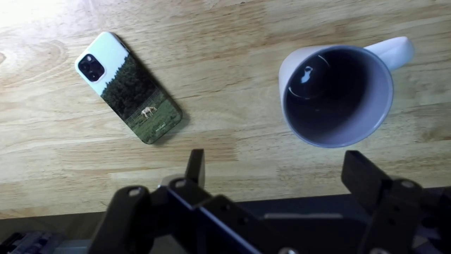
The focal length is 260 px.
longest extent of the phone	148 mm
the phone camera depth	339 mm
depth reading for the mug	308 mm
